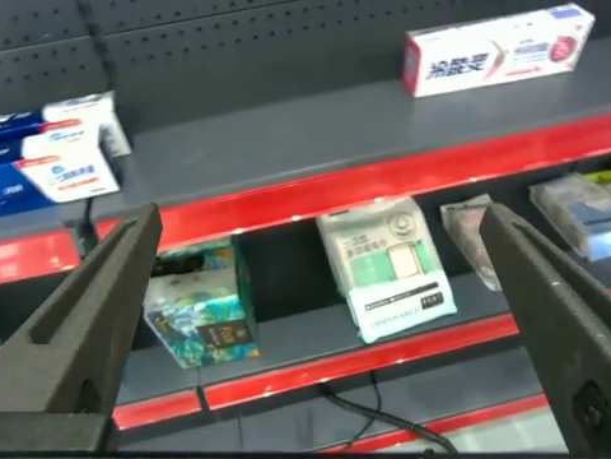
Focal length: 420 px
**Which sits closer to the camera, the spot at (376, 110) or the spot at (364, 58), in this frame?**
spot at (376, 110)

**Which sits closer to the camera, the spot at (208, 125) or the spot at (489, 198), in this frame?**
spot at (208, 125)

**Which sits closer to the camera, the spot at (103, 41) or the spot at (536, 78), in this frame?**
spot at (536, 78)

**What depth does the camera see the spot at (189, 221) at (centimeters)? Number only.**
37.9

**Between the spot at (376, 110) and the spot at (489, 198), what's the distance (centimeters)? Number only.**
54.2

